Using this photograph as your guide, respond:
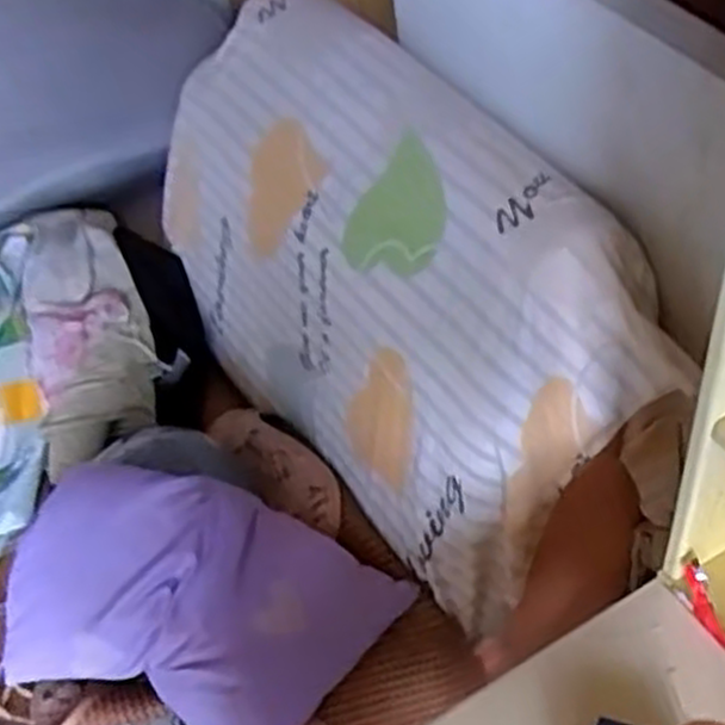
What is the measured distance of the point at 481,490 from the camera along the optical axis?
101.3cm

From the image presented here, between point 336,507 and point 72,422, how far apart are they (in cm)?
45.7

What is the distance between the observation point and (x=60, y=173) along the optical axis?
183.6 centimetres

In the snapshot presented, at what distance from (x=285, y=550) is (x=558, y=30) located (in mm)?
663

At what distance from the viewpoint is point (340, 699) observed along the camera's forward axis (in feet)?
3.53

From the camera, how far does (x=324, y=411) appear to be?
125.3 cm

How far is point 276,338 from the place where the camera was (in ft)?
4.33

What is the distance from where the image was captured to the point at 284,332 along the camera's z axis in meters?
1.30

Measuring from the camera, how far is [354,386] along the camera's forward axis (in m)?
1.19

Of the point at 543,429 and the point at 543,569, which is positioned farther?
the point at 543,569

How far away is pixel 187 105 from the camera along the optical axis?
5.012 feet

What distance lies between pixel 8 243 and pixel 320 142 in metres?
0.60

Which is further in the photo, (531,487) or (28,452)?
(28,452)

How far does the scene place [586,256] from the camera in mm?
969

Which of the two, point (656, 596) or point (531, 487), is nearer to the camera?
point (656, 596)

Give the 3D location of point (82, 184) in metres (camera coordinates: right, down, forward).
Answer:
(-0.492, -0.302, 1.838)

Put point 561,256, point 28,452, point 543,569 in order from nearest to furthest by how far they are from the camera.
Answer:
1. point 561,256
2. point 543,569
3. point 28,452

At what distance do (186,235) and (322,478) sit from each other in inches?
19.85

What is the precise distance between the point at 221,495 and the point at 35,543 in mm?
233

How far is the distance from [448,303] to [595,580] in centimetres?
46.9

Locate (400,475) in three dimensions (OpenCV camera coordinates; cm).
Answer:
(4.7, 14.1, 113.9)

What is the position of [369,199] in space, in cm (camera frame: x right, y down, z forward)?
(1.3, -17.9, 112.8)

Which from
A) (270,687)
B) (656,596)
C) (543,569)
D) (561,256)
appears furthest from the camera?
(543,569)
